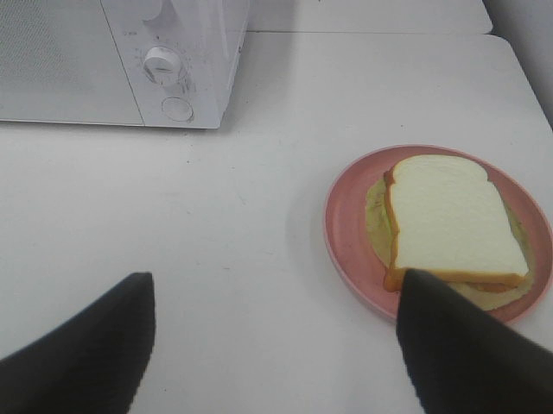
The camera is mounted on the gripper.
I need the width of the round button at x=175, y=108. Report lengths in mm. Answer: That'd be about 36 millimetres.
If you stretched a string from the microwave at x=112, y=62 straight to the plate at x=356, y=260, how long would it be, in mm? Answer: I'd say 325 millimetres.
